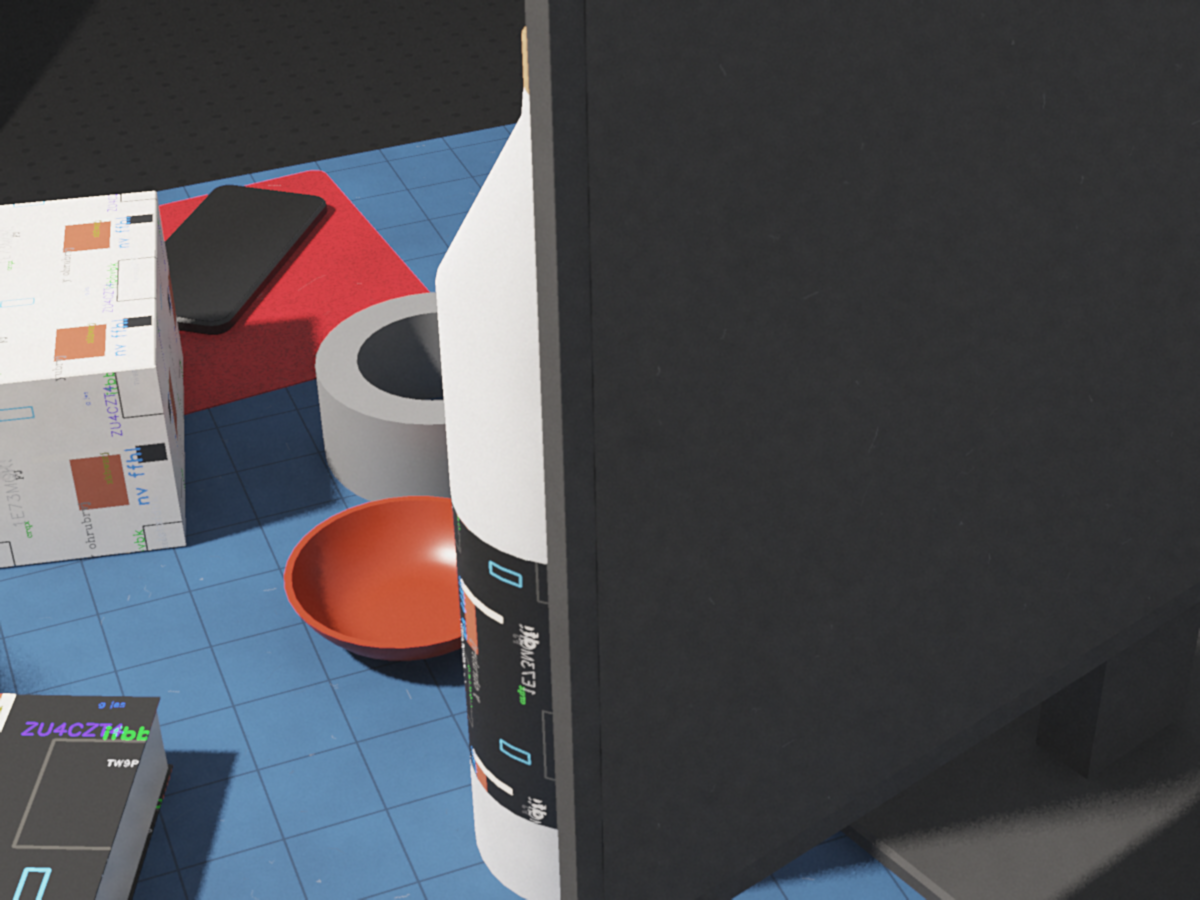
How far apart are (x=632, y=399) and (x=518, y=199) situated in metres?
0.12

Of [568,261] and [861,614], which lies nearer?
[568,261]

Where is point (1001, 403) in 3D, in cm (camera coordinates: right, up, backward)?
(11.4, 1.3, -57.6)

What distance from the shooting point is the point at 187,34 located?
343.3 centimetres

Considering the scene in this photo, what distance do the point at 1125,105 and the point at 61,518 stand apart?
0.51m

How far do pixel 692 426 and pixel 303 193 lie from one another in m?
0.69

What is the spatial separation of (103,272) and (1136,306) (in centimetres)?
48.2

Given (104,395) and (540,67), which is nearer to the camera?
(540,67)

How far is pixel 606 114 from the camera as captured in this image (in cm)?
42.8

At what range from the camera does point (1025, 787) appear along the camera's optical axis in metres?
0.74

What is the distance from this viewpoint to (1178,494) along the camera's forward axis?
2.195ft

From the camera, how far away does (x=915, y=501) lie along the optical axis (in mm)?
571

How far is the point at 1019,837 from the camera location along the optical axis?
0.72 metres

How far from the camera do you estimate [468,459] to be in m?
0.62

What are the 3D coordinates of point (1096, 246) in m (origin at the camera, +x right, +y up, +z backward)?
(0.140, 0.057, -0.571)

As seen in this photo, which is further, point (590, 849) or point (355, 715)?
point (355, 715)

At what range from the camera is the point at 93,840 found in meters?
0.69
